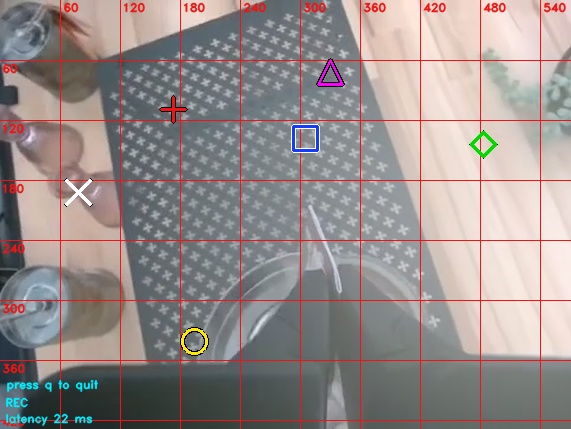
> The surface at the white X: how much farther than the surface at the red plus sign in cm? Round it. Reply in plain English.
The surface at the white X sits deeper in the scene than the surface at the red plus sign, by 7 centimeters.
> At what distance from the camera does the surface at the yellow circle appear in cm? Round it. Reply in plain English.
The surface at the yellow circle appears at a camera distance of 28 centimeters.
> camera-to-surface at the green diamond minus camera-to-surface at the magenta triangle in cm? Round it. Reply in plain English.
The depth gap between the surface at the magenta triangle and the farther surface at the green diamond is 11 centimeters.
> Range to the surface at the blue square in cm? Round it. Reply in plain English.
The camera is separated from the surface at the blue square by 29 centimeters.
